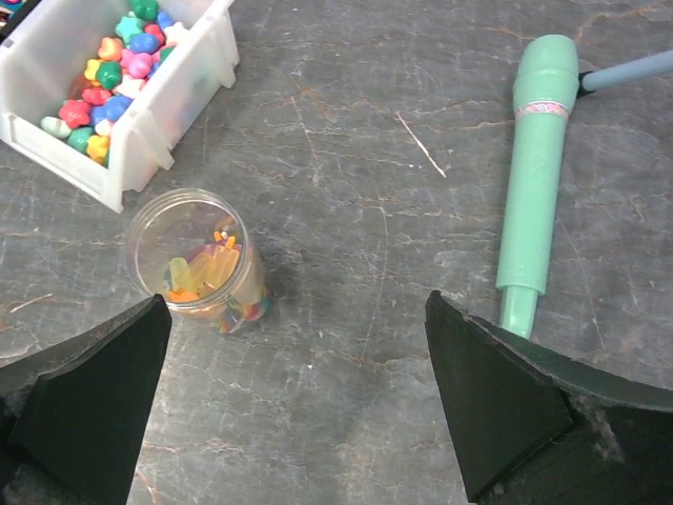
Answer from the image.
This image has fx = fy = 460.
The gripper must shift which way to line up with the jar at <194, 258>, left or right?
Left
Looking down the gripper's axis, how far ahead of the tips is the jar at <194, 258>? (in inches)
2.8 in
